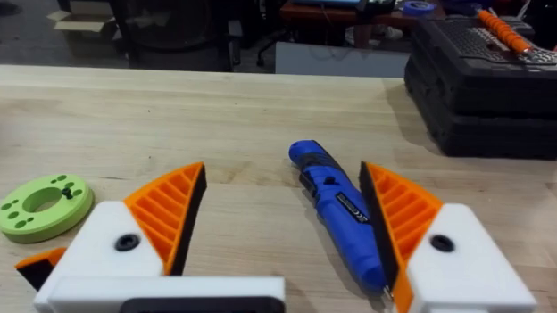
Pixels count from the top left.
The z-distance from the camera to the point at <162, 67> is one thousand five hundred fourteen millimetres.
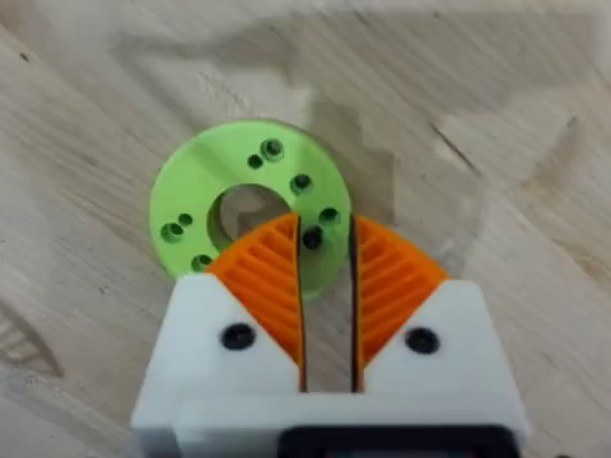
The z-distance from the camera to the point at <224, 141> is two hundred millimetres.
